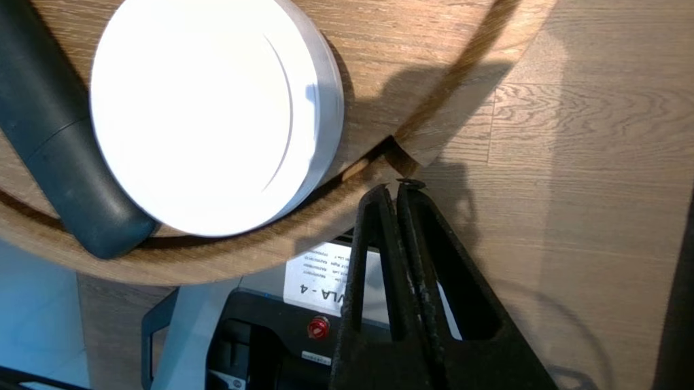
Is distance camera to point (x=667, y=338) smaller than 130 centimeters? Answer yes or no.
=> Yes.
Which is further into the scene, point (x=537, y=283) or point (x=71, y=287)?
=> Point (x=71, y=287).
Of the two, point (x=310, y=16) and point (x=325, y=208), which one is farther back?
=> Point (x=325, y=208).
